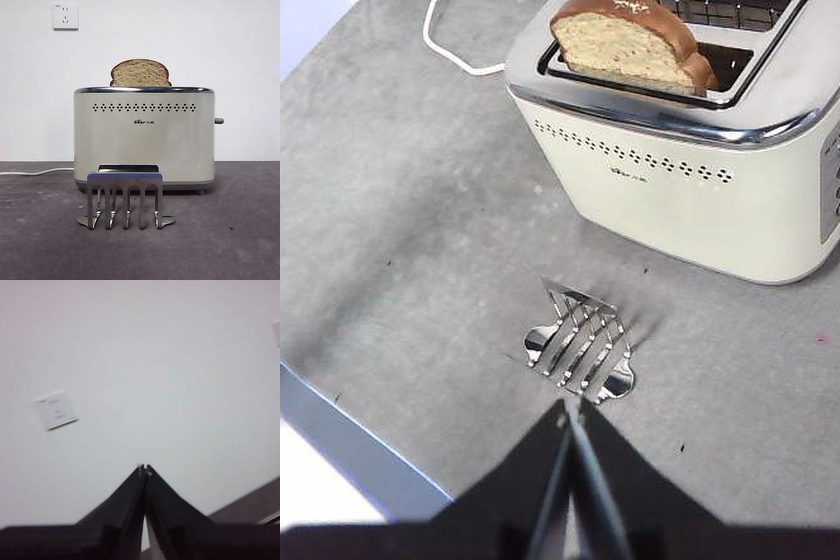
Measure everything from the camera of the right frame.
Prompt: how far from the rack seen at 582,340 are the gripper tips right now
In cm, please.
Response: 38.0 cm

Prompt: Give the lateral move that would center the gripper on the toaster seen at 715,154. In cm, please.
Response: right by 8.4 cm

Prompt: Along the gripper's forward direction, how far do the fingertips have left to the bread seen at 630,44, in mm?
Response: 280 mm

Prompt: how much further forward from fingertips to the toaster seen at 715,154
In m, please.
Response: 0.243 m

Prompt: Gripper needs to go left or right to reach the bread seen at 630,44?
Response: right

